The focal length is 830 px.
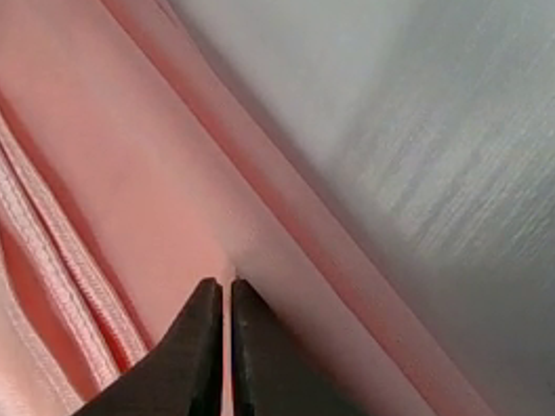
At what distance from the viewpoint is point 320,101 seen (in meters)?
0.136

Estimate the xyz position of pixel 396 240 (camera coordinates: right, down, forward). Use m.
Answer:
(0.018, 0.005, 0.129)

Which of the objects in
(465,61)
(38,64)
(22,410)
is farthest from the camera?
(22,410)

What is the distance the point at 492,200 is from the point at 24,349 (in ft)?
0.420

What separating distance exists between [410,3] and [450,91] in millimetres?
15

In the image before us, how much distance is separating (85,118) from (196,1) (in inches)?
1.48

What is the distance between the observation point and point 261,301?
132 mm

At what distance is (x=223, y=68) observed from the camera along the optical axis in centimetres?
15.0

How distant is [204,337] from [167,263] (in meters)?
0.051

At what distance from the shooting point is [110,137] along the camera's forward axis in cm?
16.7

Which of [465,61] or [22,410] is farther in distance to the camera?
[22,410]

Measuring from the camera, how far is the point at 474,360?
12.2 cm

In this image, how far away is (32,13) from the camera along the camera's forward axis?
0.572 feet

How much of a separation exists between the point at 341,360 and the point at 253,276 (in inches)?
0.82

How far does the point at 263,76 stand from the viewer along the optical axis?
144 millimetres

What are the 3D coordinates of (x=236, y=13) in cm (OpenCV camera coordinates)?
(-0.7, -3.5, 14.6)

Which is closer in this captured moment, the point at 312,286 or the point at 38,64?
the point at 312,286

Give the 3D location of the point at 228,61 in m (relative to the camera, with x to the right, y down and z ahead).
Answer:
(-0.009, -0.027, 0.149)

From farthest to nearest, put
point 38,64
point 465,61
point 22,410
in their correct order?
1. point 22,410
2. point 38,64
3. point 465,61

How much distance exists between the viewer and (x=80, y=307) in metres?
0.182

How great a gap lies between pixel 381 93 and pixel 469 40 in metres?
0.017

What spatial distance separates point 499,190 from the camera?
0.116 metres
